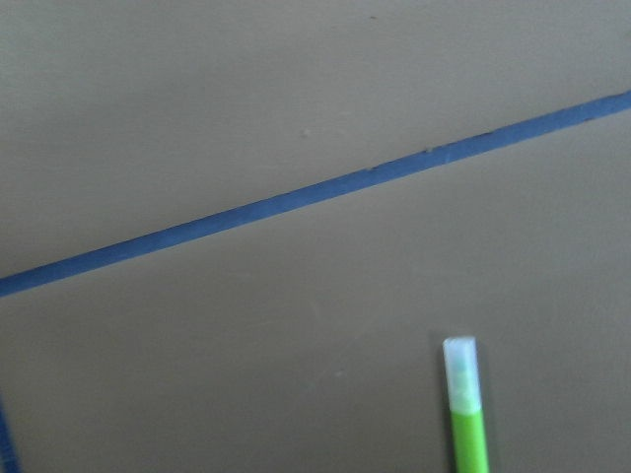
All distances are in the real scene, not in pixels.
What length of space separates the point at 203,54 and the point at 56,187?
10.9 centimetres

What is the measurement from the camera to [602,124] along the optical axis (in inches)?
9.74

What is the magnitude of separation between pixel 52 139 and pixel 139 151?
0.160ft

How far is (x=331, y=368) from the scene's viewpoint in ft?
0.825

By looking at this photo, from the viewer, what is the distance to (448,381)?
0.251 metres

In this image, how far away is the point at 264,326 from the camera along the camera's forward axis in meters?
0.252

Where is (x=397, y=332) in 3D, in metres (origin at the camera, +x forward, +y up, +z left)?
(0.251, -0.051, -0.045)

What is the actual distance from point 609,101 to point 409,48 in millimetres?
112

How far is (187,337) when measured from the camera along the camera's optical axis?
25.2 cm

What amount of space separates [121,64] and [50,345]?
0.160m

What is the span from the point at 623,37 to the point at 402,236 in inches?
6.36

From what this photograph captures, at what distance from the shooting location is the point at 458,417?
0.250 meters

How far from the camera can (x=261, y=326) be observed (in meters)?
0.252

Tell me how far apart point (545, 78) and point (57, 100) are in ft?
0.875

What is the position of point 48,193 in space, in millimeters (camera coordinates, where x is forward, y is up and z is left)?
(252, 25, 147)

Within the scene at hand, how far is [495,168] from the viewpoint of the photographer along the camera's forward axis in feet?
0.815

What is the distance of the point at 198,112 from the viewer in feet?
0.822

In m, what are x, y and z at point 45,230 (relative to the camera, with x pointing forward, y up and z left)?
(0.252, 0.005, 0.149)
